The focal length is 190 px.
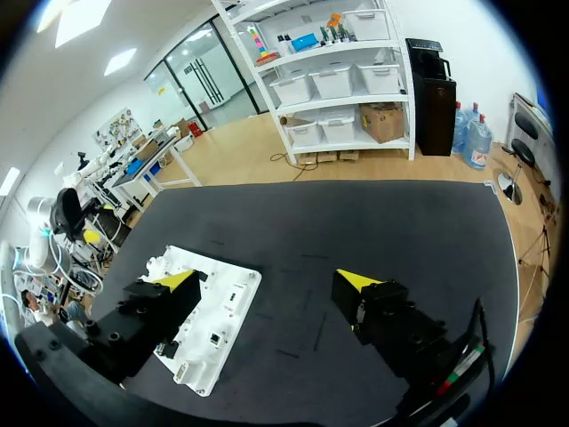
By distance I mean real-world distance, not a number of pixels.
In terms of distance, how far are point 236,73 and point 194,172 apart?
5.849 ft

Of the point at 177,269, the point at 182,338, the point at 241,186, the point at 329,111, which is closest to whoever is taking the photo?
the point at 182,338

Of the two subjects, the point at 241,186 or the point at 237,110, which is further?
the point at 237,110

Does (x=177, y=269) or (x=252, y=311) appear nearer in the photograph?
(x=252, y=311)

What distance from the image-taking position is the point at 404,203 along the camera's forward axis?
27.7 centimetres

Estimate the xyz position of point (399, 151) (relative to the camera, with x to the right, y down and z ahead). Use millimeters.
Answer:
(1059, -483, 1289)

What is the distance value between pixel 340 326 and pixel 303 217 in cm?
20.8

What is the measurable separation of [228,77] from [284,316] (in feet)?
11.470

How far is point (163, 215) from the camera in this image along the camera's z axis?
590 mm

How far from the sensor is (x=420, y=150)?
119.8 centimetres

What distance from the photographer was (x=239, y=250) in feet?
1.177

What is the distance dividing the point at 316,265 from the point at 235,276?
142 mm

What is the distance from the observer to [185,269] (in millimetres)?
368

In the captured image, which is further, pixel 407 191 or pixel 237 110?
pixel 237 110

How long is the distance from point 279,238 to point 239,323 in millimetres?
165

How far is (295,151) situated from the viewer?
5.303ft

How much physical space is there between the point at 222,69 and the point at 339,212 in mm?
3387

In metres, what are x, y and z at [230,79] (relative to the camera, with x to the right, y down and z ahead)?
(-0.761, -2.237, 2.644)

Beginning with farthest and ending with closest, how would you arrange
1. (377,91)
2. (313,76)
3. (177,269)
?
(313,76) → (377,91) → (177,269)

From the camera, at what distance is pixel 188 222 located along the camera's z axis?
0.493 m

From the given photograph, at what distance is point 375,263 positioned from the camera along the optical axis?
0.238 m

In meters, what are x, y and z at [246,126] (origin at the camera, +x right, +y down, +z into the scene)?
(-0.472, -1.385, 2.956)

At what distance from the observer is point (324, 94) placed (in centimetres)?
111.8
